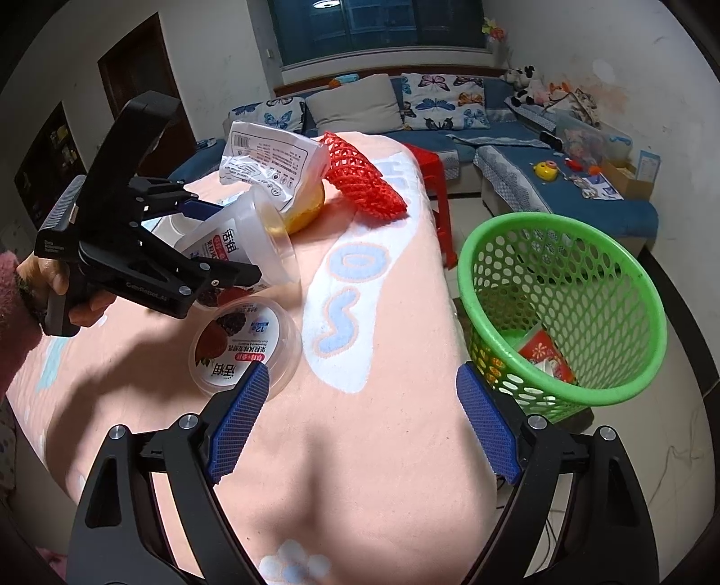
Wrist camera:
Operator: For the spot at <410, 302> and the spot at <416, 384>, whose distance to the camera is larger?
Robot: the spot at <410, 302>
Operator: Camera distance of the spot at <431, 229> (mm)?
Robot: approx. 278 mm
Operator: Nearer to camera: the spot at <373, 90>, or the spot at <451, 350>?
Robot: the spot at <451, 350>
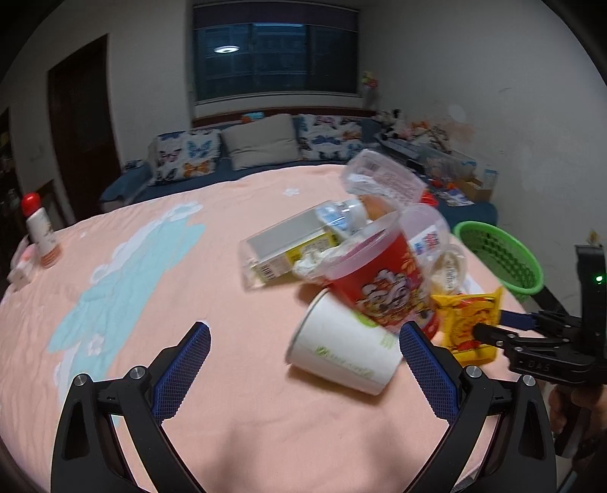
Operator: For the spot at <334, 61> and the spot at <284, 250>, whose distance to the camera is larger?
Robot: the spot at <334, 61>
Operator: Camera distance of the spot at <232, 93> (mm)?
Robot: approx. 2173 mm
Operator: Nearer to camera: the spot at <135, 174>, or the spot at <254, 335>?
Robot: the spot at <254, 335>
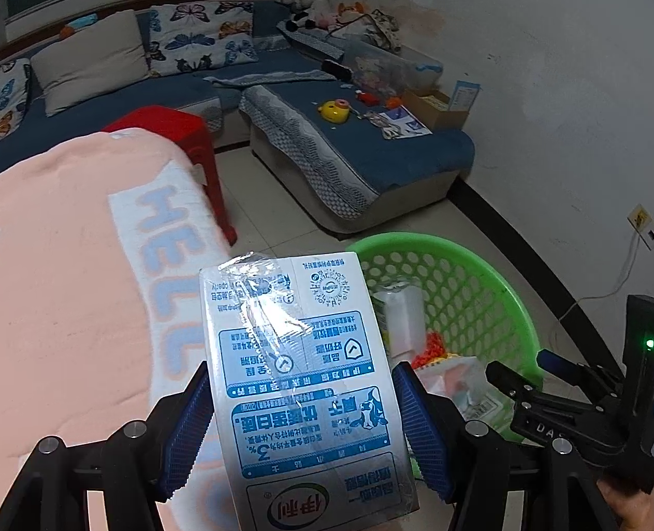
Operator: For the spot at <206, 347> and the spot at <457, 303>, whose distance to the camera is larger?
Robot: the spot at <457, 303>
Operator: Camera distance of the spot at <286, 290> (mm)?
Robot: approx. 113 mm
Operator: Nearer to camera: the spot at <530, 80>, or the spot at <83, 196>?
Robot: the spot at <83, 196>
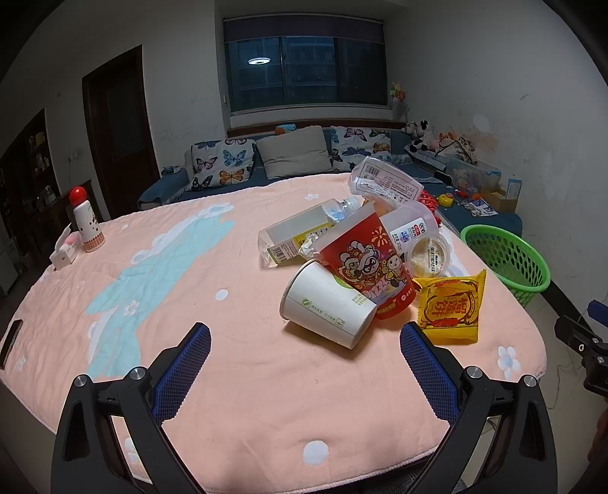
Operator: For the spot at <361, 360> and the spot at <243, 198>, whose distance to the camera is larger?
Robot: the spot at <243, 198>
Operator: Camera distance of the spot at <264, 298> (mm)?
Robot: approx. 306 mm
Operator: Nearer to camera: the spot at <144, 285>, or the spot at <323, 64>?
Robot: the spot at <144, 285>
